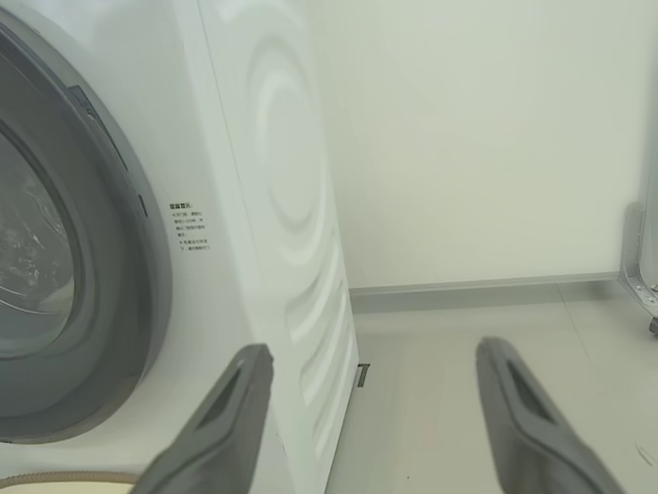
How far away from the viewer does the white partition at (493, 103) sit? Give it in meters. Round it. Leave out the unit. 0.98
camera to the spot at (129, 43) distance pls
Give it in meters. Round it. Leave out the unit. 0.43
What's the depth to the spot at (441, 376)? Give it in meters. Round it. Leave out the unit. 0.92
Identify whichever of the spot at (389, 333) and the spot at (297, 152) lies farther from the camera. spot at (389, 333)
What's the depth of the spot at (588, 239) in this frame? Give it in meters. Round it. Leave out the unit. 1.05
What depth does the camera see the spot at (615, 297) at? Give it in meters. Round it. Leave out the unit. 1.10
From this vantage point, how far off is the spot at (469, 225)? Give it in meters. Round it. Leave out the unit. 1.08
